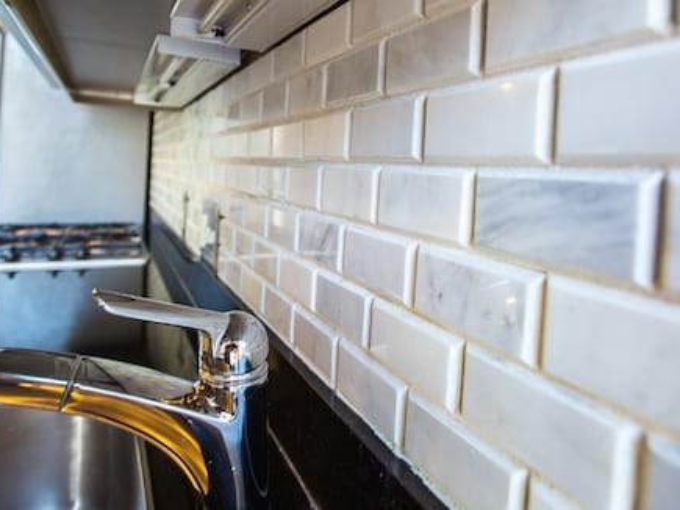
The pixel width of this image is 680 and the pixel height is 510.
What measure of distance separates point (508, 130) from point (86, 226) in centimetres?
254

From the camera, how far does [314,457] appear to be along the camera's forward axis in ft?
1.92

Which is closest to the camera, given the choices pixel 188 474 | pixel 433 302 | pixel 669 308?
pixel 669 308

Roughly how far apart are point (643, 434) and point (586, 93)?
0.18 m

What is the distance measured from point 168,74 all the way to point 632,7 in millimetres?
1188

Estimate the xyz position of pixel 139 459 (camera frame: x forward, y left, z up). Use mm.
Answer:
(787, 295, -301)

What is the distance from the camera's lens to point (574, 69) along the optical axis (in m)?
0.32

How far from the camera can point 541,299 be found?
0.34 meters

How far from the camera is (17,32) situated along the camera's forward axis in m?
1.15

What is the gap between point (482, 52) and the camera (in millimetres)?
395

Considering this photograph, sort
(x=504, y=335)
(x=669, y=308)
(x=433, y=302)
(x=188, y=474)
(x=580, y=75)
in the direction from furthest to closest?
(x=188, y=474)
(x=433, y=302)
(x=504, y=335)
(x=580, y=75)
(x=669, y=308)

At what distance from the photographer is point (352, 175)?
1.96 feet

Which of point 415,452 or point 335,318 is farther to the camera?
point 335,318

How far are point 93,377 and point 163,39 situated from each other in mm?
659

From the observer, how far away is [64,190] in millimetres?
2654

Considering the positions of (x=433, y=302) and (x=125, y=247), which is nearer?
(x=433, y=302)

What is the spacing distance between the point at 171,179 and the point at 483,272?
6.29 ft

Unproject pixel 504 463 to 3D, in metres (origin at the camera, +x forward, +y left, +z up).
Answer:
(0.36, -0.11, -0.14)

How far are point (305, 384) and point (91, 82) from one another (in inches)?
59.7

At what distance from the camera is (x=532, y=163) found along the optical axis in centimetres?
35

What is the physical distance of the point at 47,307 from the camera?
1.45m

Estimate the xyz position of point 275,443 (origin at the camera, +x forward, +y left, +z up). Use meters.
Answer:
(0.68, 0.08, -0.24)

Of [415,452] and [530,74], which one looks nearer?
[530,74]
